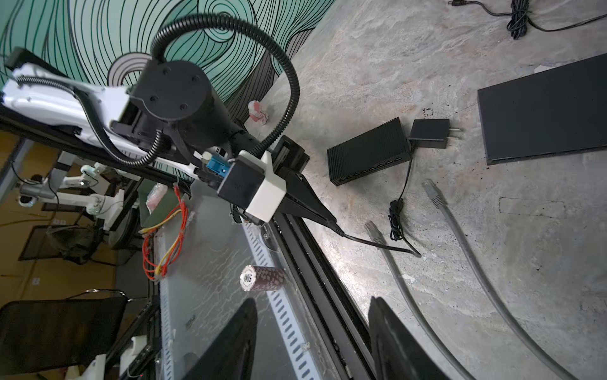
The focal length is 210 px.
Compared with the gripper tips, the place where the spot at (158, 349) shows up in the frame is lower.
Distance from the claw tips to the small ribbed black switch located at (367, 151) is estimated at 31 cm.
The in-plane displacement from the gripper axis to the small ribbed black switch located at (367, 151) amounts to 10 cm to the right and 3 cm down.
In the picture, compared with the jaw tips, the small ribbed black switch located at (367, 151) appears higher.
